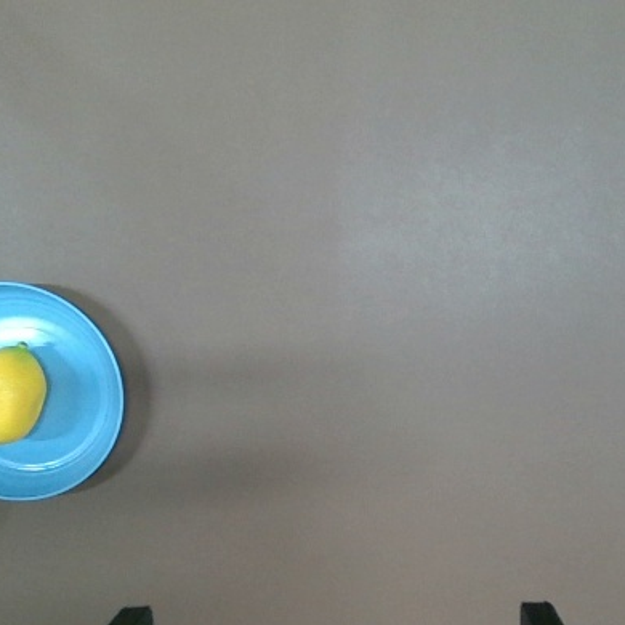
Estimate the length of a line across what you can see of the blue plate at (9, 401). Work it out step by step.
True size ≈ 19.7 cm
Edge pixels: (9, 282), (9, 499)
Apparent size = 499 − 282 = 217 px
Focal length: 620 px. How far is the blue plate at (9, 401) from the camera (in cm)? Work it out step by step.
Depth = focal length × true size / apparent size = 620 × 19.7 / 217 = 56.3 cm
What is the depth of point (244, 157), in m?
0.55
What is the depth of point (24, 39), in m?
0.53
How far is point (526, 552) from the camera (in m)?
0.61
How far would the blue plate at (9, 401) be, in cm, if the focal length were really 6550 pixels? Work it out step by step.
Depth = focal length × true size / apparent size = 6550 × 19.7 / 217 = 594.6 cm
